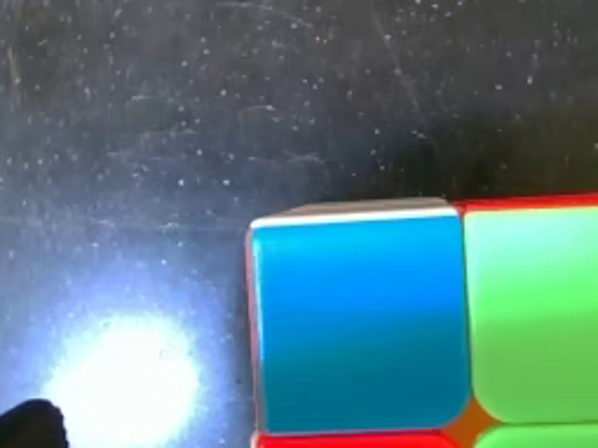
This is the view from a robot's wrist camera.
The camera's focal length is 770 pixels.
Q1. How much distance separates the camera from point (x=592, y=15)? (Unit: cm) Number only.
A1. 12.9

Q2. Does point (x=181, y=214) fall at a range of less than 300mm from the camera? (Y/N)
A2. Y

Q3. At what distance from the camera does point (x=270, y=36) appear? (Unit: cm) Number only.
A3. 13.8

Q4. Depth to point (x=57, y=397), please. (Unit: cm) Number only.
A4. 14.7

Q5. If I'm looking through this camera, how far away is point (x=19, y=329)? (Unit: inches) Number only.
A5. 5.8

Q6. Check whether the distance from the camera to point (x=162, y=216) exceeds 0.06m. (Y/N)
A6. Y

